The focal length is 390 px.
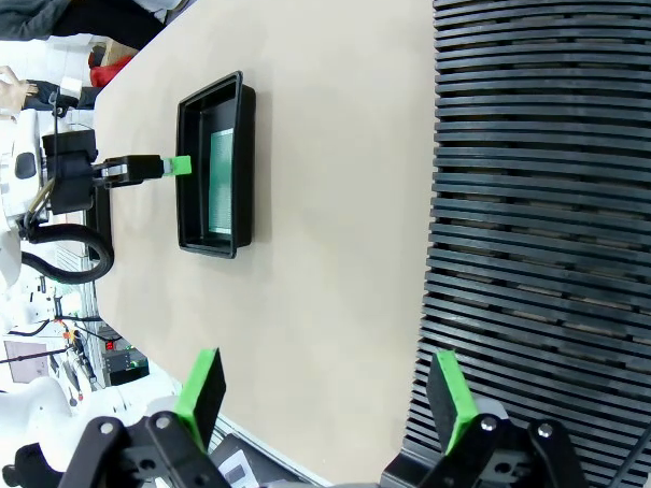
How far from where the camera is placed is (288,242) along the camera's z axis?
1.189ft

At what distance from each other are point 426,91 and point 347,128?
0.249ft

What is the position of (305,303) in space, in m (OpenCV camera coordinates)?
(-0.019, 0.055, 0.353)

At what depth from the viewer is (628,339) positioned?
0.523 feet

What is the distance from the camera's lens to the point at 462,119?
0.221 m

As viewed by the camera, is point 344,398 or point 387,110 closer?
point 387,110

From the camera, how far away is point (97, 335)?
1703 mm

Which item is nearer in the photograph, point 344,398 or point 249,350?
point 344,398

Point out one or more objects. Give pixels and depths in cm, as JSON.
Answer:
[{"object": "rack", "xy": [552, 199], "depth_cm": 18.2}]

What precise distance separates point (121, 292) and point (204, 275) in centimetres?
39.0

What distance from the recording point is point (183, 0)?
2227 mm

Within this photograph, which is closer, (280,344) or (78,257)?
(280,344)

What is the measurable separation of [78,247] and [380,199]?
74.71 inches

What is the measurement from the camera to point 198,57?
0.462 meters

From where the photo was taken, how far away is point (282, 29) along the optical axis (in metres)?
0.348

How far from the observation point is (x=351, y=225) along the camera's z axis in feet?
1.013

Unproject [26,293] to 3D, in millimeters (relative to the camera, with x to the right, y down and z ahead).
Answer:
(-2055, 333, 2060)

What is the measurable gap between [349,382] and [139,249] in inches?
19.17
